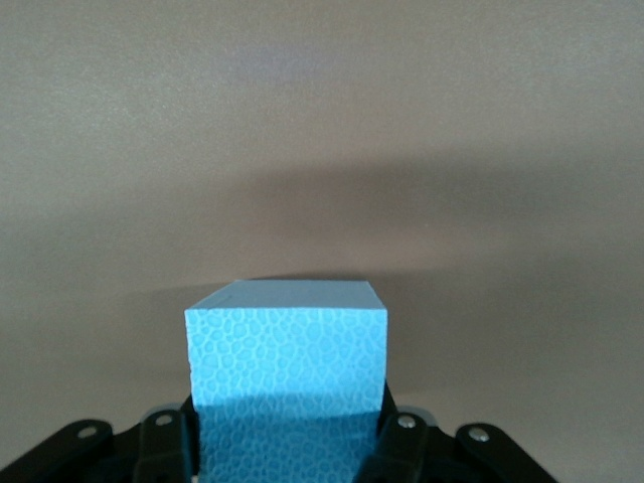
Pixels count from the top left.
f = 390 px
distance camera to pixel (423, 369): 7.2 in.
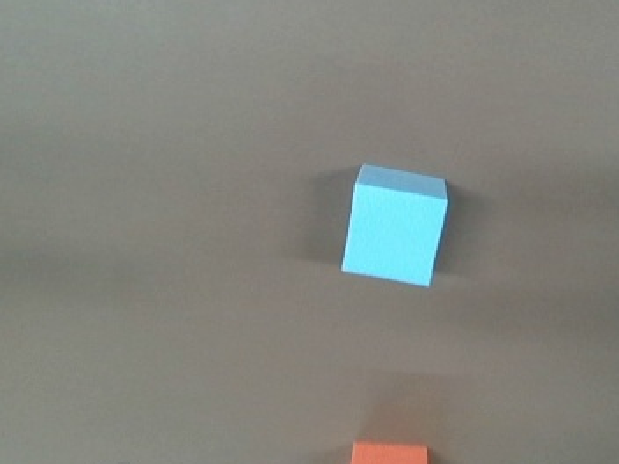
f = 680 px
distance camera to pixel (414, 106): 18.5 in.
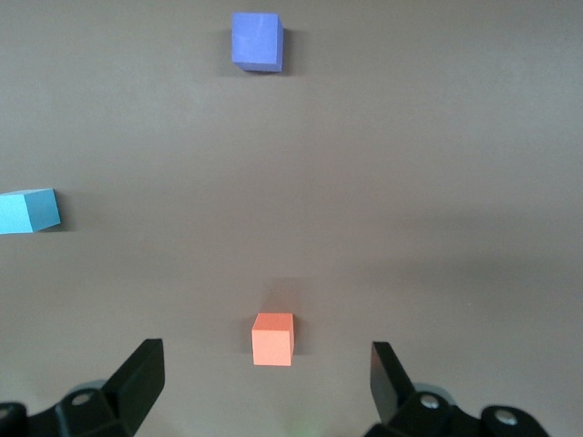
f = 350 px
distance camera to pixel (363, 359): 24.3 in.
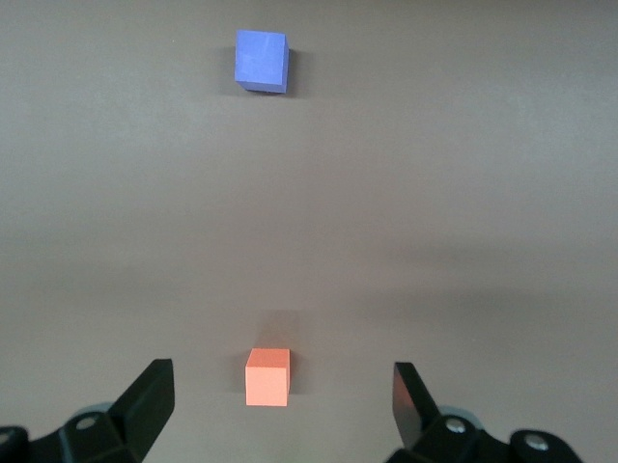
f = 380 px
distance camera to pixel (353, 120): 20.9 in.
